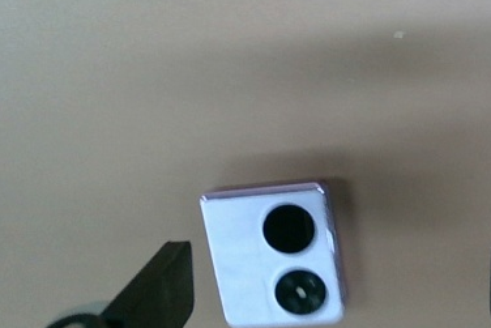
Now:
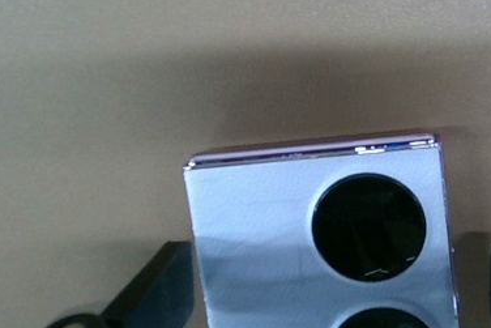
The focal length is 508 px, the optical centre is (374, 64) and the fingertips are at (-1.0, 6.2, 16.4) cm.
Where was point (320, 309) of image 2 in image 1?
[268, 268]
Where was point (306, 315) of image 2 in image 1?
[262, 272]
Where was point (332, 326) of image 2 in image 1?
[274, 277]
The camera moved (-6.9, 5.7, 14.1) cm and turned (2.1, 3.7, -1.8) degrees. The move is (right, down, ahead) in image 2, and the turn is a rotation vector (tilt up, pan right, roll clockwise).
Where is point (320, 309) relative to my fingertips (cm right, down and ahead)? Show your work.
In image 1: (268, 268)
Lens distortion: small
With the camera's turn undone = (268, 268) rotated by (-2.1, -3.7, 1.8) degrees = (224, 289)
Shift in x = 224 - 320 = -96 px
Pixels from centre = 224 - 374 = -150 px
Depth = (focal length × move right - pixels from centre × move ahead) / shift = (508 × (-6.9) - (-150) × 14.1) / (-96) = (-3505.2 - (-2115)) / (-96) = -1390.2 / (-96) = 14.5 cm
Right of the camera = (x - centre x) × depth / focal length = (320 - 374) × 14.5 / 508 = -1.5 cm
Down from the camera = (y - centre y) × depth / focal length = (309 - 64) × 14.5 / 508 = 7.0 cm
Offset = (right, down, depth) - fingertips = (-1.5, 7.0, 14.5) - (-1.0, 6.2, 16.4) = (-0.5, 0.8, -1.9) cm
If I closed now, would that point be between the fingertips? yes
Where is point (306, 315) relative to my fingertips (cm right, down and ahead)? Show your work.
In image 1: (262, 272)
Lens distortion: small
With the camera's turn undone = (262, 272) rotated by (-2.1, -3.7, 1.8) degrees = (218, 294)
Shift in x = 218 - 306 = -88 px
Pixels from centre = 218 - 374 = -156 px
Depth = (focal length × move right - pixels from centre × move ahead) / shift = (508 × (-6.9) - (-156) × 14.1) / (-88) = (-3505.2 - (-2199.6)) / (-88) = -1305.6 / (-88) = 14.8 cm
Right of the camera = (x - centre x) × depth / focal length = (306 - 374) × 14.8 / 508 = -2.0 cm
Down from the camera = (y - centre y) × depth / focal length = (315 - 64) × 14.8 / 508 = 7.3 cm
Offset = (right, down, depth) - fingertips = (-2.0, 7.3, 14.8) - (-1.0, 6.2, 16.4) = (-1.0, 1.1, -1.6) cm
If I closed now, would that point be between the fingertips? maybe
